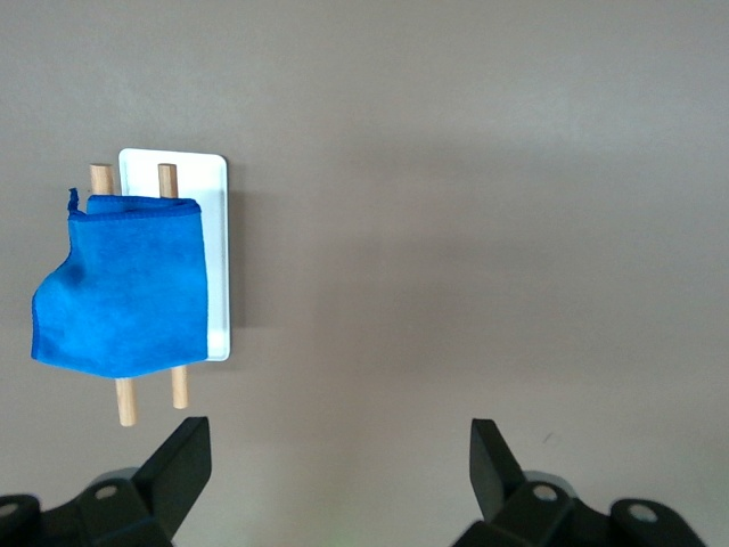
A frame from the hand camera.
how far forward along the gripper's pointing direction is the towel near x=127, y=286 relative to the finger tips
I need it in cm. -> 19.3
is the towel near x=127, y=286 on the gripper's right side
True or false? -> False.
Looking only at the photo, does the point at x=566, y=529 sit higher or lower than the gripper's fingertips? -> Lower.
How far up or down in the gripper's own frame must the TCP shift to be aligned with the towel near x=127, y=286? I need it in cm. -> up: 3.9
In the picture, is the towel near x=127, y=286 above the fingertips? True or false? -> True.
